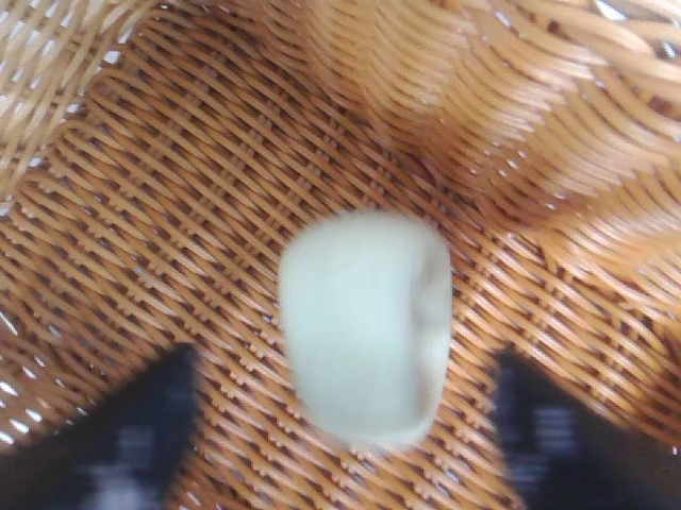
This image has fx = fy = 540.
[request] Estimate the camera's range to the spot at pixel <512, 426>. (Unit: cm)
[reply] about 10.9cm
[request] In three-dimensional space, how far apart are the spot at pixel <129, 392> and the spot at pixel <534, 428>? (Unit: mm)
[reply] about 72mm
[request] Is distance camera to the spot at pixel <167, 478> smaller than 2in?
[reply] nope
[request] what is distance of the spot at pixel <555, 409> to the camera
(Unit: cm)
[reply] about 9.2cm
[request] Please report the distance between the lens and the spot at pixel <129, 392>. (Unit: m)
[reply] about 0.094m
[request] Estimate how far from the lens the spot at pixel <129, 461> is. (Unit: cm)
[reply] about 8.7cm
